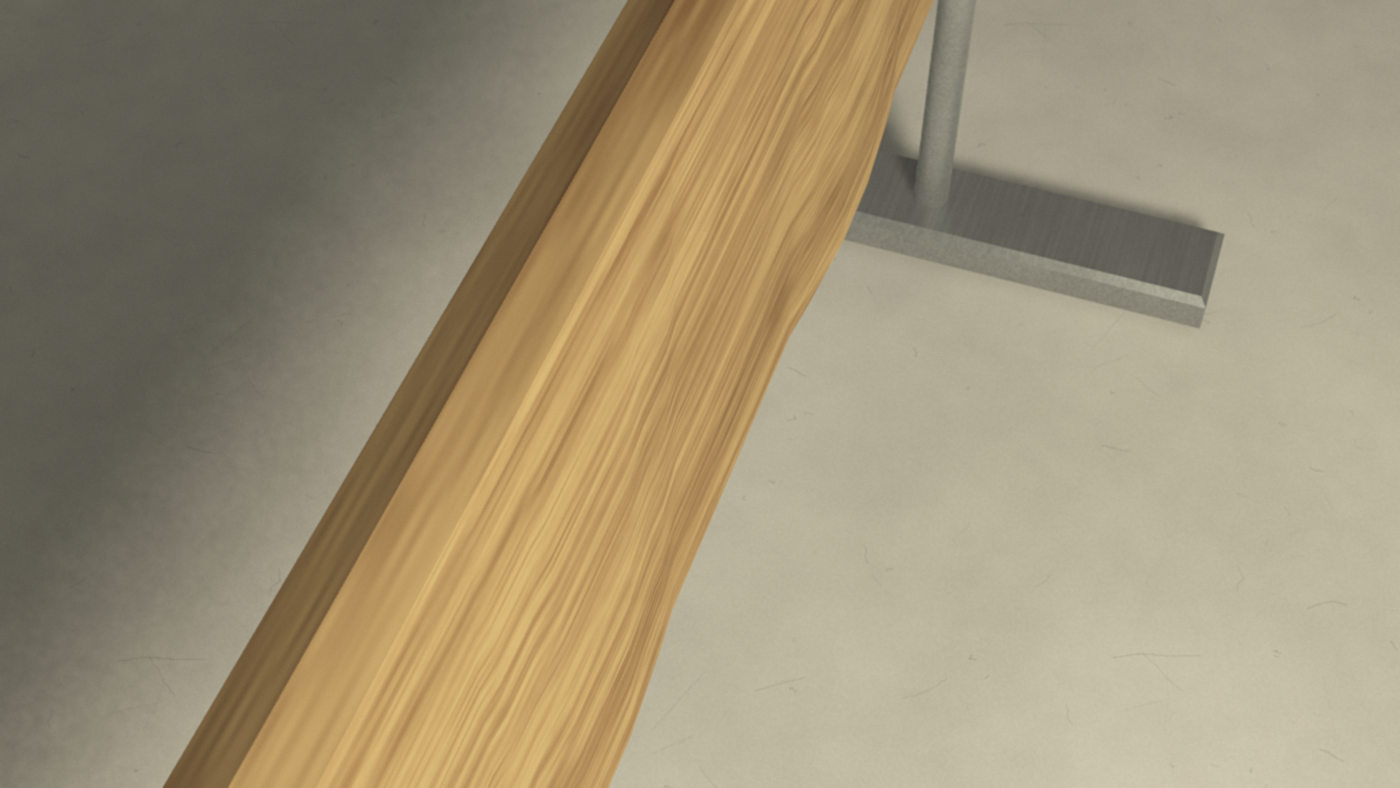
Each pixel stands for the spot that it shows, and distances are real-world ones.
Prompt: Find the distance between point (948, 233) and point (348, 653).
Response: 382 millimeters

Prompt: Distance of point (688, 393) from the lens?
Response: 299 millimeters

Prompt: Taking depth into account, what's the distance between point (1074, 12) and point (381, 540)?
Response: 480 millimeters

